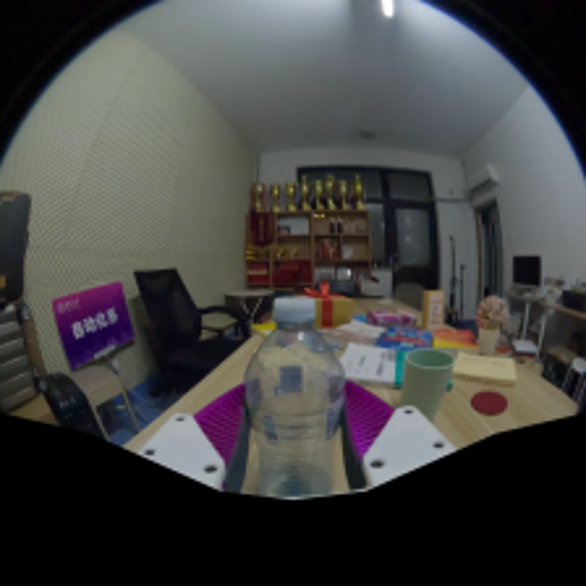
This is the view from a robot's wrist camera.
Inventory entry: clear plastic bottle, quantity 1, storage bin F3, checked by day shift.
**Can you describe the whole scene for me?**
This is an office-like room seen through a wide fisheye view, with a clear plastic bottle between the gripper's purple fingers in front. A wooden table holds a cup, papers and various colourful items, with a black chair and a purple sign to the left. At the back, a row of golden trophies lines the top of a wooden shelf unit.

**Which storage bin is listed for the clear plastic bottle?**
Bin F3

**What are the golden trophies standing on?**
The golden trophies are standing on top of the wooden shelf unit at the back of the room.

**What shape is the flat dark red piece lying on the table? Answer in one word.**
Round

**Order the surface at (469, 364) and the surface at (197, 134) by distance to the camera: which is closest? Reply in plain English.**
The surface at (469, 364) and the surface at (197, 134) differ in depth, and the closer of them is the surface at (469, 364).

